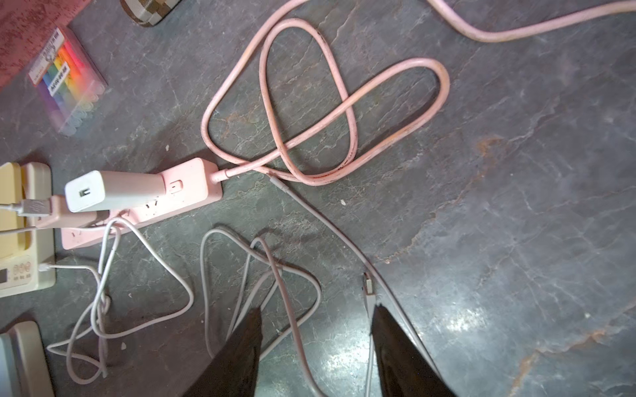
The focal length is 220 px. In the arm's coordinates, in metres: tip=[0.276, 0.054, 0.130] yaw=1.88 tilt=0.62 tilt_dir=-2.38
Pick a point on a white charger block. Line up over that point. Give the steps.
White charger block: at (102, 191)
Spot straight below the gripper: (353, 264)
Error right in the picture: about -0.197 m
Error up in the picture: about 0.061 m
Picture right, in the arm's axes = (cos(yaw), sin(yaw)) = (cos(1.88), sin(1.88)) = (-0.304, 0.953)
Picture up, in the arm's axes = (-sin(yaw), cos(yaw)) = (-0.953, -0.304)
Move = error right * picture right + error up * picture up = -0.197 * (-0.304, 0.953) + 0.061 * (-0.953, -0.304) = (0.002, -0.206) m
New position = tip + move = (0.276, 0.054) + (0.002, -0.206) = (0.278, -0.152) m
Distance to move = sqrt(0.002^2 + (-0.206)^2) = 0.206 m
Lined up to begin with (within 0.02 m)? 0.206 >= 0.02, so no
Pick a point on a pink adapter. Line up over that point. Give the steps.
Pink adapter: at (193, 191)
Spot straight below the gripper: (353, 264)
Error right in the picture: about -0.162 m
Error up in the picture: about 0.065 m
Picture right, in the arm's axes = (cos(yaw), sin(yaw)) = (cos(1.88), sin(1.88)) = (-0.304, 0.953)
Picture up, in the arm's axes = (-sin(yaw), cos(yaw)) = (-0.953, -0.304)
Move = error right * picture right + error up * picture up = -0.162 * (-0.304, 0.953) + 0.065 * (-0.953, -0.304) = (-0.013, -0.174) m
New position = tip + move = (0.276, 0.054) + (-0.013, -0.174) = (0.263, -0.120) m
Distance to move = sqrt((-0.013)^2 + (-0.174)^2) = 0.174 m
Lined up to begin with (within 0.02 m)? 0.174 >= 0.02, so no
